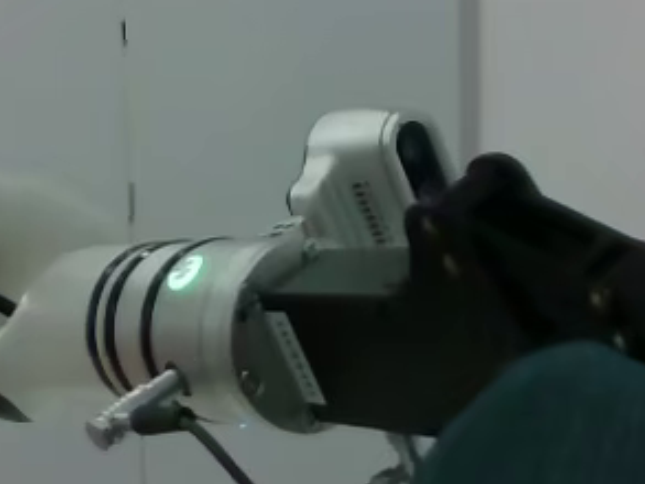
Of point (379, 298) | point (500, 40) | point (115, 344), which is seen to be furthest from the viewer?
point (500, 40)

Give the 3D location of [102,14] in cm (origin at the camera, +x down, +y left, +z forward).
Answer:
(-24.7, 24.0, 145.8)

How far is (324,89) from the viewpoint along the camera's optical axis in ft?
4.868

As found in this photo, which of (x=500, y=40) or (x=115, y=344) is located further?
(x=500, y=40)

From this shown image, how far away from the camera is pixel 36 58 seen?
4.786 feet

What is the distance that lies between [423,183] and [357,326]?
105 millimetres

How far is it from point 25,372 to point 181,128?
1032mm

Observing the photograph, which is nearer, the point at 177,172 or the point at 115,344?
the point at 115,344

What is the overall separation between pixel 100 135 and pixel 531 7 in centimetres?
48.6

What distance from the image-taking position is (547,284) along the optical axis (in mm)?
310

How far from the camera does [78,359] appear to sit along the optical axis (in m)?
0.437

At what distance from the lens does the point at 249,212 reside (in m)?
1.494

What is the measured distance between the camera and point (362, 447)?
1.553 m

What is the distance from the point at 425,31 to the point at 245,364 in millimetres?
1147

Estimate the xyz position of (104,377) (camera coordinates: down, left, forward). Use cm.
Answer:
(4.4, 7.1, 42.8)

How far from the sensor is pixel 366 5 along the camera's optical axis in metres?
1.477

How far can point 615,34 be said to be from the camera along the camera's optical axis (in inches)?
44.61

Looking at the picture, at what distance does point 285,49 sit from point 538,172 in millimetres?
332

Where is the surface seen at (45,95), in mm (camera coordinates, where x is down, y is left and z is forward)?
(-161, 305, 1464)

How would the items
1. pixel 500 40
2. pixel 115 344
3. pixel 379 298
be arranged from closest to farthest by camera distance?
pixel 379 298 < pixel 115 344 < pixel 500 40

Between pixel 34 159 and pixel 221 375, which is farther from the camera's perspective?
pixel 34 159

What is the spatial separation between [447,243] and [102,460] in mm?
1276

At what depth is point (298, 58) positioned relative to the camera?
147.9cm
